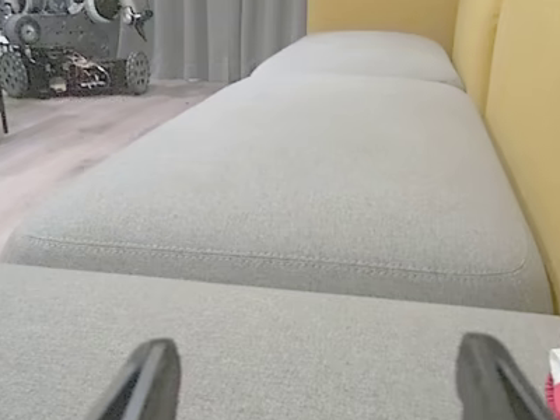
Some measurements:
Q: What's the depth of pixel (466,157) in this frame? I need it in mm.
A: 926
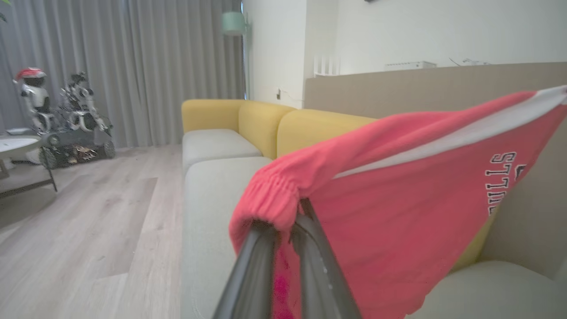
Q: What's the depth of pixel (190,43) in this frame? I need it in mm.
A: 2947
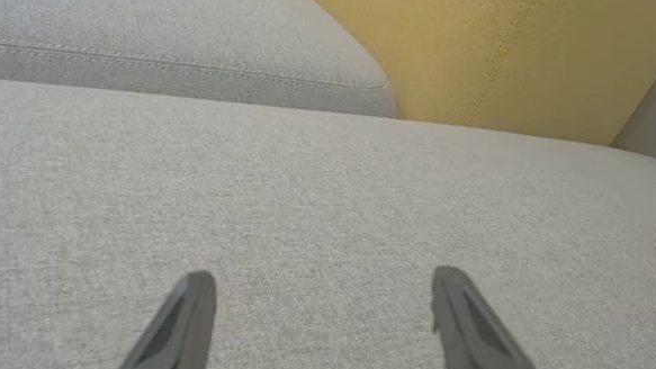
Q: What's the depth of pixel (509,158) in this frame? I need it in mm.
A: 416
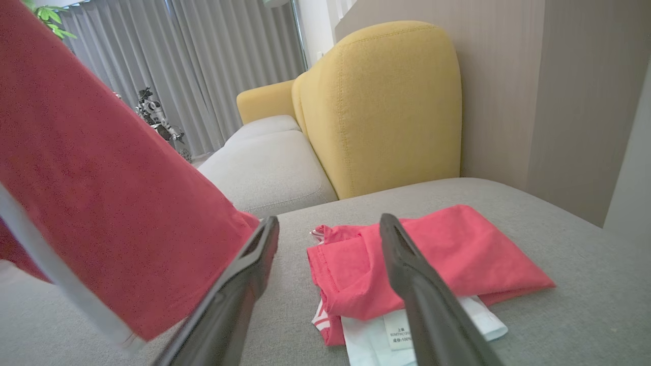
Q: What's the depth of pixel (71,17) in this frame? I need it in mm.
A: 2782
